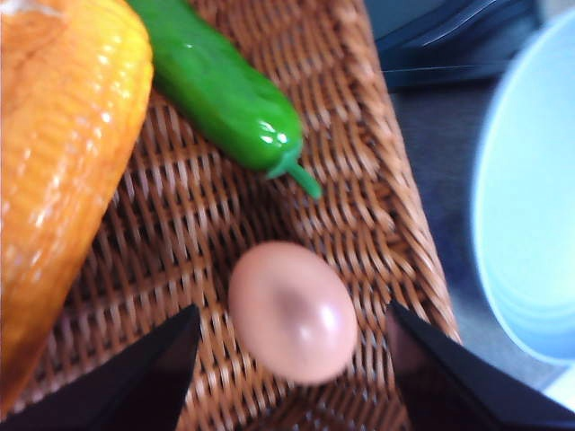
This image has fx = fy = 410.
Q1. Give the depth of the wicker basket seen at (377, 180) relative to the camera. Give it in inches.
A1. Approximately 6.3 in.

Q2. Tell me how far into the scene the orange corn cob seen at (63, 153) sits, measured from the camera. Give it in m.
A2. Approximately 0.105 m.

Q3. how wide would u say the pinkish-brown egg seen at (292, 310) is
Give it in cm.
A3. Approximately 5.6 cm.

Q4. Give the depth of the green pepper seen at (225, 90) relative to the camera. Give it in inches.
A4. Approximately 5.7 in.

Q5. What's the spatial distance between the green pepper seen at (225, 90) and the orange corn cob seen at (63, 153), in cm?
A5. Approximately 6.0 cm.

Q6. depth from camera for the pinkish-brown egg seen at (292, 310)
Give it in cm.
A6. Approximately 14.4 cm.

